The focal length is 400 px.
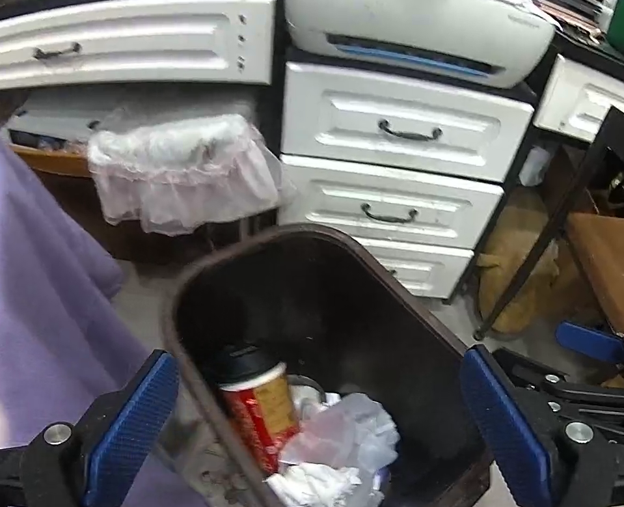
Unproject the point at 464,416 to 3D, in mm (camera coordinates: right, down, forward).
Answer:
(140, 151, 327)

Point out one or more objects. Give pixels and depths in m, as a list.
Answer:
- red paper cup (259, 405): 0.410 m
- crumpled white tissue (324, 487): 0.390 m
- dark bin (214, 275): 0.377 m
- printer (408, 14): 0.464 m

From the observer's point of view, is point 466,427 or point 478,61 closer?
point 466,427

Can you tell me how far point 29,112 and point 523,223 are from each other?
126.7 centimetres

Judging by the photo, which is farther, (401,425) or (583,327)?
(401,425)

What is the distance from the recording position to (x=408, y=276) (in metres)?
0.90

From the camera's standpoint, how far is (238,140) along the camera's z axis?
65.0cm

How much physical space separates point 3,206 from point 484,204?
762 mm

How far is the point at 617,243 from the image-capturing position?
59.8 cm

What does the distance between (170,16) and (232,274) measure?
0.43m

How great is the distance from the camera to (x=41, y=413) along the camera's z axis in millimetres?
124

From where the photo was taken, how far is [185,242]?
3.263 ft

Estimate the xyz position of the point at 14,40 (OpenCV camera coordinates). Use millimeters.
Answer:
(-568, -398, 517)

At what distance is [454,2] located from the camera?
0.44 meters

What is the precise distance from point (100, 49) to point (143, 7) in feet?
0.38

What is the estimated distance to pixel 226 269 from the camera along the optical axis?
1.257 ft

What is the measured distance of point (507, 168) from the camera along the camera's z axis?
2.224 feet

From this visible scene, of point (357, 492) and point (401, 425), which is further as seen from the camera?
point (401, 425)
